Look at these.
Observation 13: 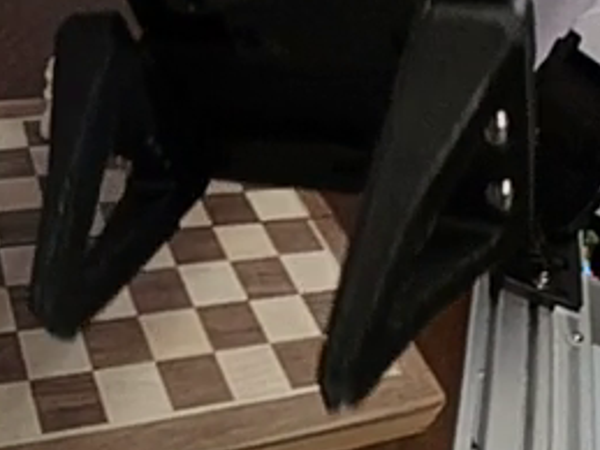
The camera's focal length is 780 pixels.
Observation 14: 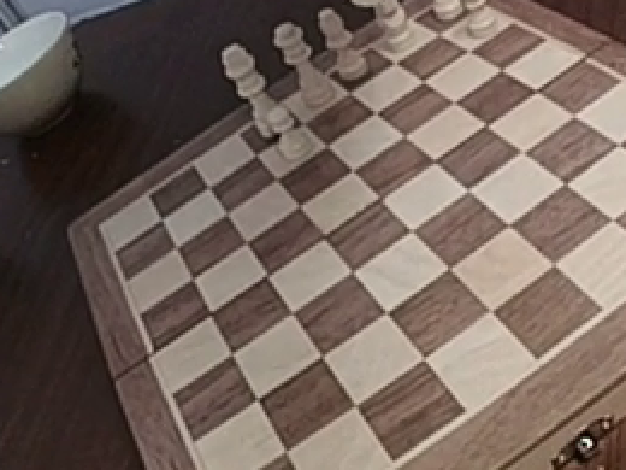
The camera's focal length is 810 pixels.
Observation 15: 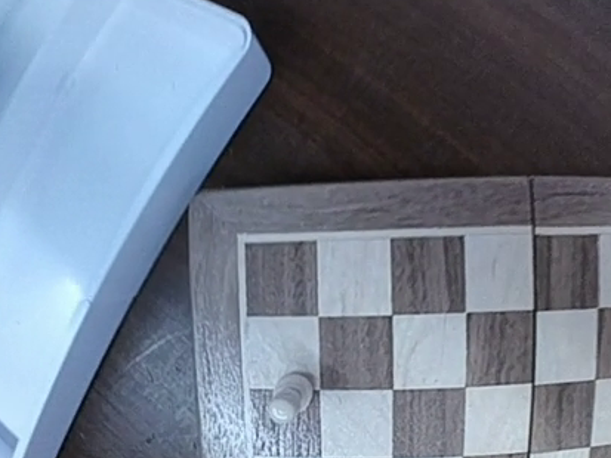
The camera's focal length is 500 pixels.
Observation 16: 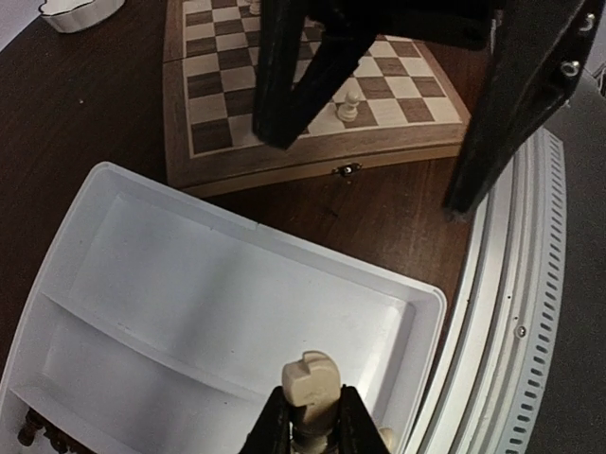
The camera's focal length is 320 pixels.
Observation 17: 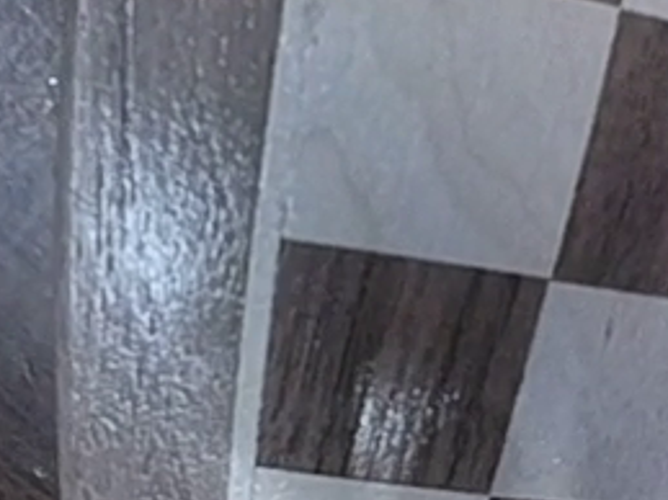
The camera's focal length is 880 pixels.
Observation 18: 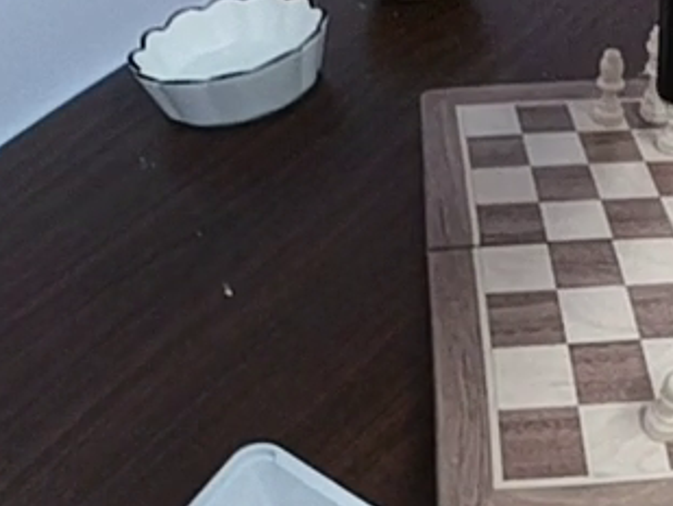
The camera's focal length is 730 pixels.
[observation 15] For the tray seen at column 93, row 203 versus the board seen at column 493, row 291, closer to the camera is the board.
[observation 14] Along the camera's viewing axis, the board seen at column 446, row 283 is thirty-two centimetres out.
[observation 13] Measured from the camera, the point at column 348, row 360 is fourteen centimetres away.
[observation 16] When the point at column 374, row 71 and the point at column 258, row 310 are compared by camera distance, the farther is the point at column 374, row 71.
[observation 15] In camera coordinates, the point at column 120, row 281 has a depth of twenty-one centimetres.
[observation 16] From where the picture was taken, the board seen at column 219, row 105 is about twenty-four centimetres away.
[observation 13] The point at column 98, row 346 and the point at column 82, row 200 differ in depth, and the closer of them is the point at column 82, row 200.
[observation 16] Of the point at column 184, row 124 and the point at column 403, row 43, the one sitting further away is the point at column 403, row 43.
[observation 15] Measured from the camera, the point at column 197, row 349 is twenty-one centimetres away.
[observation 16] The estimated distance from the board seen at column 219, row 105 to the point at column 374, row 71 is fifteen centimetres.
